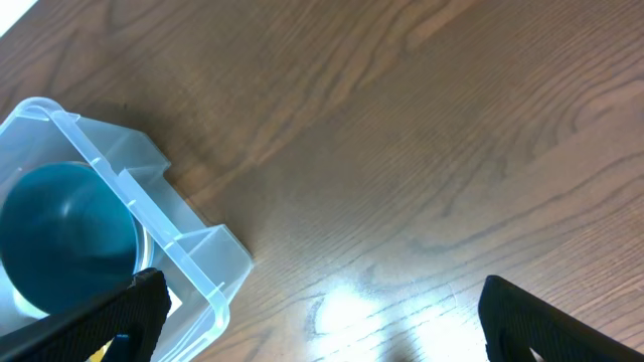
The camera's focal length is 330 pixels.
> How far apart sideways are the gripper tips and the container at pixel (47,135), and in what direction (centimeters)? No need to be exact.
Just about 28 cm left.
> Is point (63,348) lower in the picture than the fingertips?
Yes.
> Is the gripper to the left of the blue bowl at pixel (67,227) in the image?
no
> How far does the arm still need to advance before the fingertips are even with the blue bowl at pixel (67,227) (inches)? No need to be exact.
The blue bowl at pixel (67,227) is 11 in ahead.
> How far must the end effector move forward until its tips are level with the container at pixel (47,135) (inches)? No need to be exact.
It's 9 in.
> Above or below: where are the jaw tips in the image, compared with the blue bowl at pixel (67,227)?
In the image, the jaw tips are below the blue bowl at pixel (67,227).
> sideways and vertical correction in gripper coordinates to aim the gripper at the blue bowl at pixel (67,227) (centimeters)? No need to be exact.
To line the gripper up with the blue bowl at pixel (67,227) in its own frame, it should move 32 cm left and 15 cm down.
